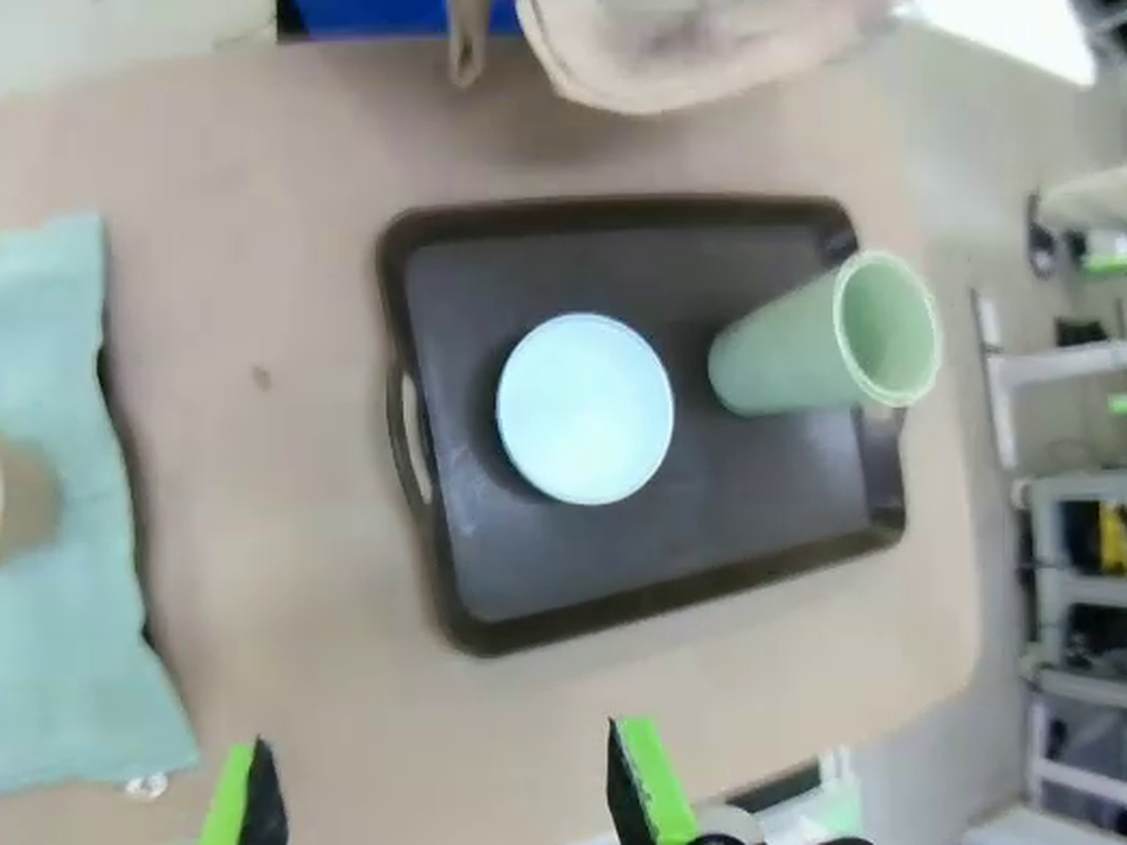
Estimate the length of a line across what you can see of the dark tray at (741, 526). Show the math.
Physical size ≈ 29.0 cm
Edges: (585, 199), (693, 601)
Size in the image = √((693 - 585)² + (601 - 199)²) = 416 px
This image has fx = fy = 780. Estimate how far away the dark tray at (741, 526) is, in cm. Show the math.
Distance from the camera = focal length × physical size / size in the image = 780 × 29.0 / 416 = 54.4 cm
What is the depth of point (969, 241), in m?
1.79
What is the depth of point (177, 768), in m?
0.45
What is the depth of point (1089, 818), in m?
1.93
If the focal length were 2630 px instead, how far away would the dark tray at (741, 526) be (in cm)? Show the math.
Distance from the camera = focal length × physical size / size in the image = 2630 × 29.0 / 416 = 183.3 cm
